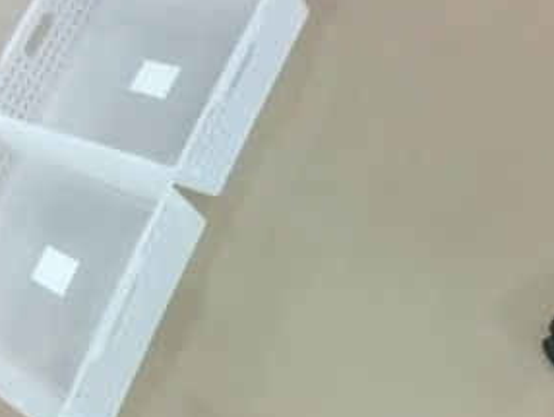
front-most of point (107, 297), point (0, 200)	point (107, 297)
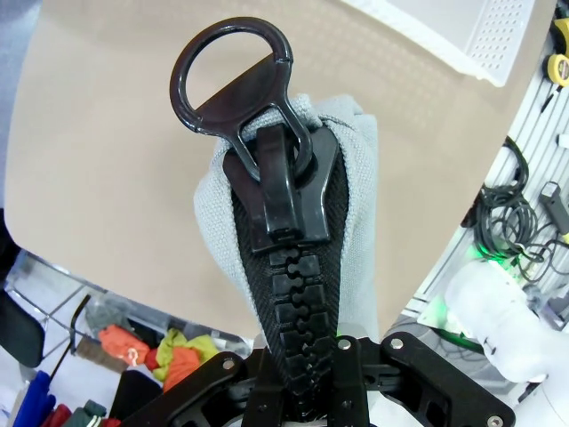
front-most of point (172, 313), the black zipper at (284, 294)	the black zipper at (284, 294)
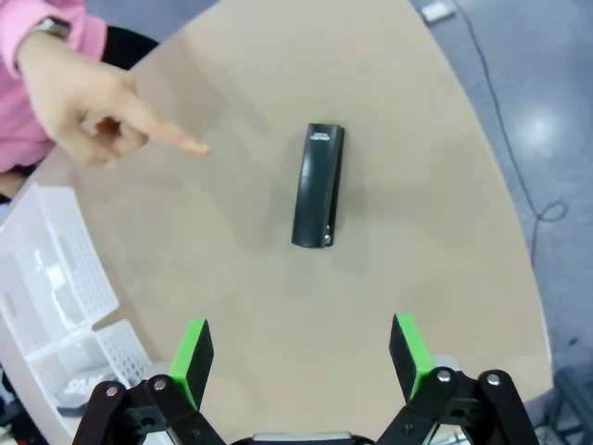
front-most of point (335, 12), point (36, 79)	point (36, 79)
